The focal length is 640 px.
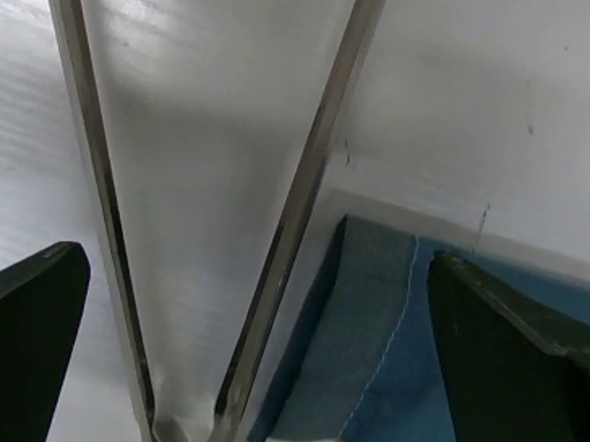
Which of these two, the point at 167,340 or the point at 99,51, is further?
the point at 167,340

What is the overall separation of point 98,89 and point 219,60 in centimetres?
3.2

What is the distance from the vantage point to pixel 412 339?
0.590 feet

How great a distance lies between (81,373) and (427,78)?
0.129m

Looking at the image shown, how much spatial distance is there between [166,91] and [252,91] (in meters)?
0.022

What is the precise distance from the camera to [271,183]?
6.86 inches

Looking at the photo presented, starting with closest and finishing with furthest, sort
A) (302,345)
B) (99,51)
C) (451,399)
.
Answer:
1. (451,399)
2. (99,51)
3. (302,345)

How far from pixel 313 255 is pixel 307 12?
66mm

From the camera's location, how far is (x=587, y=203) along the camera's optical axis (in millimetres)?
188

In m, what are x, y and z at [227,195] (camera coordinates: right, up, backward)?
(-0.018, 0.007, -0.174)

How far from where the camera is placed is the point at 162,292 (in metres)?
0.181

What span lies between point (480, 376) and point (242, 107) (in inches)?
3.56

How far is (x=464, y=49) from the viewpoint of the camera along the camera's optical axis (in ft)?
0.552

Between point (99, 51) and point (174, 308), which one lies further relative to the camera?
point (174, 308)

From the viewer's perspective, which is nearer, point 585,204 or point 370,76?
point 370,76

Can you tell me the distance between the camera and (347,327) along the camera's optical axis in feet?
0.579

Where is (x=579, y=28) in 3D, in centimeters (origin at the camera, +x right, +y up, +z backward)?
(7.7, 5.2, -17.0)

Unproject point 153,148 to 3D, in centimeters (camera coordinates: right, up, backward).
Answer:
(-3.8, 1.9, -16.7)

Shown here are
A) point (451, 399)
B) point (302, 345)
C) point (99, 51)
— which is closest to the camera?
point (451, 399)

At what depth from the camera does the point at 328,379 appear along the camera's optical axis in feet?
0.603

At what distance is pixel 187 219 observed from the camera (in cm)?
17.5

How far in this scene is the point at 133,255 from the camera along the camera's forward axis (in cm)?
17.6

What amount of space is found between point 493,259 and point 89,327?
11.8cm
